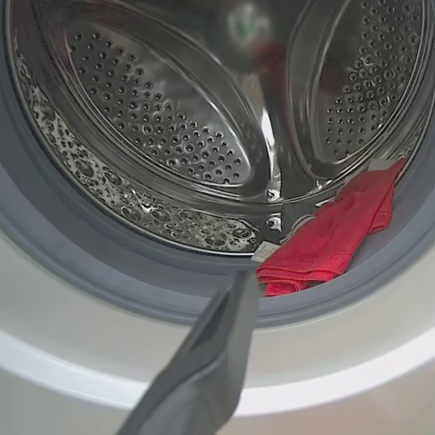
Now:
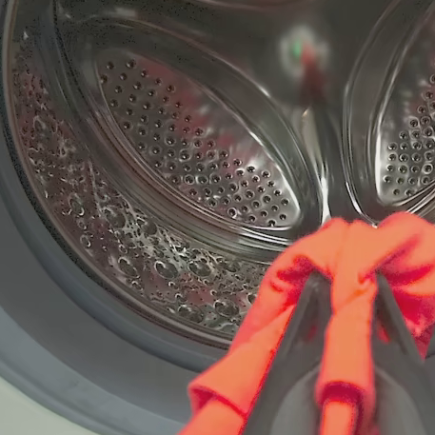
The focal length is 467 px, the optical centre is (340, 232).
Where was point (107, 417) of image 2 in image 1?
[88, 278]
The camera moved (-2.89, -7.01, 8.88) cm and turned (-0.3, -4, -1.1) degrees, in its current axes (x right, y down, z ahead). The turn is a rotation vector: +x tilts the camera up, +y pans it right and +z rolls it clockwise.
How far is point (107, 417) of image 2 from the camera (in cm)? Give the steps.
In image 1: (88, 278)
Lens distortion: small
With the camera's turn undone = (88, 278) rotated by (0.3, 4, 1.1) degrees = (128, 270)
Shift in y = 270 - 417 = -147 px
Pixels from centre = 270 - 232 = 38 px
Depth = (focal length × move down - pixels from centre × move ahead) / shift = (467 × (-7.01) - 38 × 8.88) / (-147) = (-3273.67 - 337.44) / (-147) = -3611.11 / (-147) = 24.6 cm
